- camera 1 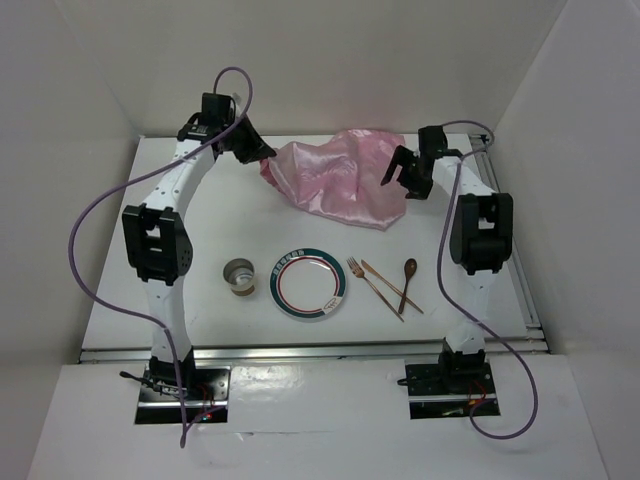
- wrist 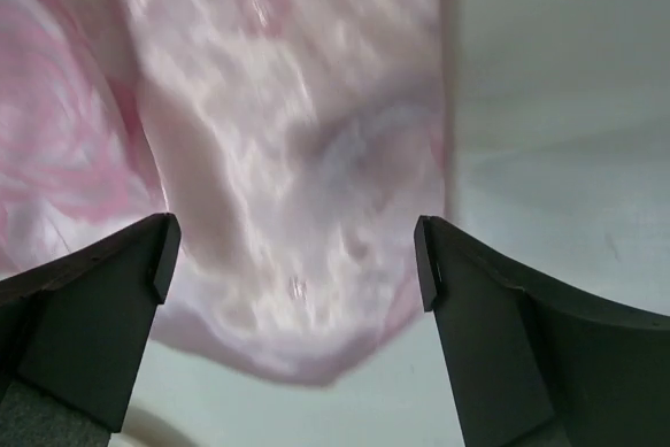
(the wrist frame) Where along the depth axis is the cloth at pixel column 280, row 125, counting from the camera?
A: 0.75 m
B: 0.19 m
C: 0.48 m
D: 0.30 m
B

